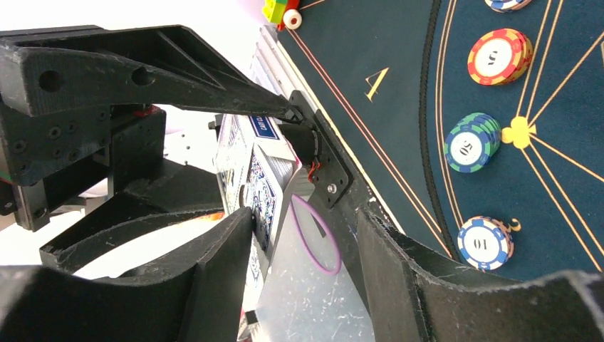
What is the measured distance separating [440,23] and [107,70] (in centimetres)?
27.9

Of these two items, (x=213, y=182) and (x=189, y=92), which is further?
(x=213, y=182)

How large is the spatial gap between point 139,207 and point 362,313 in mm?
324

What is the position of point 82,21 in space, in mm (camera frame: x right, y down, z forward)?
(-366, -249, 496)

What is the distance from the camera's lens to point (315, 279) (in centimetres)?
49.8

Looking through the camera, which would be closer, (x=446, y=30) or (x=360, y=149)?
(x=446, y=30)

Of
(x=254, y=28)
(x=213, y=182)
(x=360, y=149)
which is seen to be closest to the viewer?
(x=213, y=182)

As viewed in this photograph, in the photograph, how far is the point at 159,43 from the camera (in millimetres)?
163

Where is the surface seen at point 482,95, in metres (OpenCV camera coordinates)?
(0.146, -0.066, 0.256)

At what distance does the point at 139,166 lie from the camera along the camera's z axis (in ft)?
0.636

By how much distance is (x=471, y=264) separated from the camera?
0.889 feet

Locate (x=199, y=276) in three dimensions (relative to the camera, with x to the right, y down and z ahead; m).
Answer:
(-0.025, 0.023, 0.071)

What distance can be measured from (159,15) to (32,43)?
0.515 metres

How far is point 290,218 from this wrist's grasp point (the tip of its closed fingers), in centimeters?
41.1

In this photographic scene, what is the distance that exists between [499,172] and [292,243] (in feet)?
1.240

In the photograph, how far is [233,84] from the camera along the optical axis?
0.176 m

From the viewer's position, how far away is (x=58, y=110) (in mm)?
112

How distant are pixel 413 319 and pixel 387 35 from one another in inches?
13.28

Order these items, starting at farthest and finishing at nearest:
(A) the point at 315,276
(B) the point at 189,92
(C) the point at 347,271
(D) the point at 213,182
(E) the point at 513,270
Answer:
1. (A) the point at 315,276
2. (C) the point at 347,271
3. (E) the point at 513,270
4. (D) the point at 213,182
5. (B) the point at 189,92

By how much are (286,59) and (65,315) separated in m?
0.552

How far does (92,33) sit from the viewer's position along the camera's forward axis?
5.05 inches

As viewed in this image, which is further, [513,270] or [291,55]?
[291,55]

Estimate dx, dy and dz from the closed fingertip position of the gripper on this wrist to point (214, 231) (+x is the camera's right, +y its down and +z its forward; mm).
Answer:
(-30, -6, -40)

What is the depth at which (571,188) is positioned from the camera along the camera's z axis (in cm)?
20.8

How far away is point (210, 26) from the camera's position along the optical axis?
58.2 cm

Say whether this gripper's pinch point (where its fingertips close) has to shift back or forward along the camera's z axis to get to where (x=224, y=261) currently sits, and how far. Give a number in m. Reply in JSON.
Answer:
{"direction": "back", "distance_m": 0.057}

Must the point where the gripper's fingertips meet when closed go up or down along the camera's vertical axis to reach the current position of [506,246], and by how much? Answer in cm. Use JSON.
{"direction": "down", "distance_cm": 2.8}
